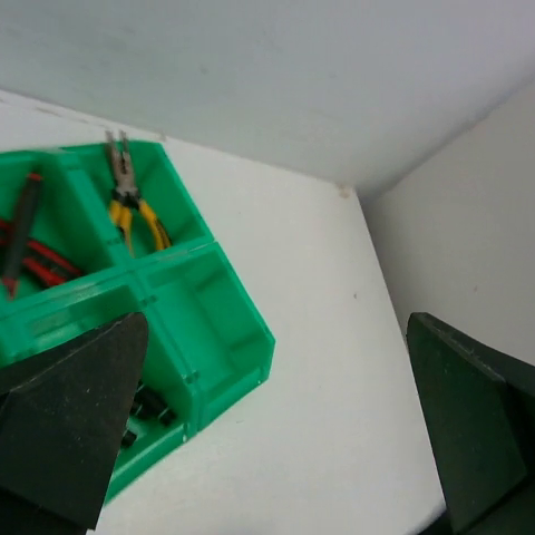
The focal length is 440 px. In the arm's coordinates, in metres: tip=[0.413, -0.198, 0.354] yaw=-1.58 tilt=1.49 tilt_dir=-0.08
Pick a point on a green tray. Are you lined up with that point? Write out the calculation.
Green tray: pixel (212, 344)
Spot straight below the gripper: (34, 462)
Error right in the image: about 0.160 m
Error up in the image: about 0.155 m
Image right, in the arm's axes = (cos(yaw), sin(yaw)) = (cos(-1.58), sin(-1.58)) = (-0.009, -1.000)
Image up, in the arm's axes = (-sin(yaw), cos(yaw)) = (1.000, -0.009)
Move = error right * image right + error up * image up = 0.160 * (-0.009, -1.000) + 0.155 * (1.000, -0.009) = (0.154, -0.161) m
Target = tip + move = (0.413, -0.198) + (0.154, -0.161) = (0.567, -0.359) m
Distance to move = sqrt(0.154^2 + (-0.161)^2) = 0.223 m
Lined up (within 0.02 m)? 0.223 >= 0.02, so no
